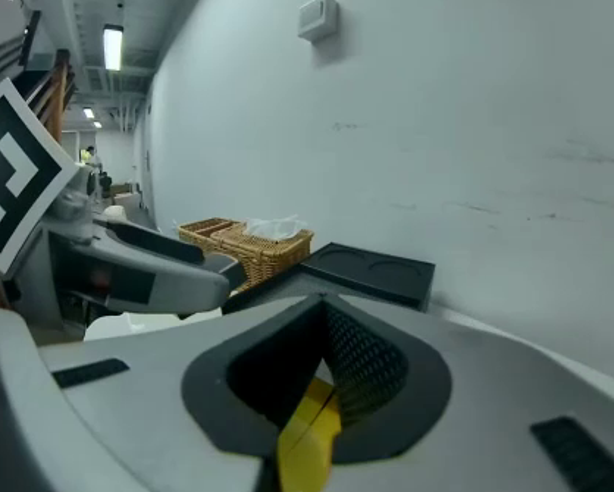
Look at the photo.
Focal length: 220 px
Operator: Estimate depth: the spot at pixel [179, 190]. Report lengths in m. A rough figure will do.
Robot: 1.52 metres
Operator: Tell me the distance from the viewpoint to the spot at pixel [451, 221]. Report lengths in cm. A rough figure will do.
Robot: 32 centimetres
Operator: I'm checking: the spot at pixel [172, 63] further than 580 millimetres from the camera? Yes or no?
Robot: yes
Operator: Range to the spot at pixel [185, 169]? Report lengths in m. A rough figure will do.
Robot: 1.33 metres
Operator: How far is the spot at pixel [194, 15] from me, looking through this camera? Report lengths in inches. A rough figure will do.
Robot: 38 inches
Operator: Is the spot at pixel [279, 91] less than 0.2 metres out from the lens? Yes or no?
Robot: no
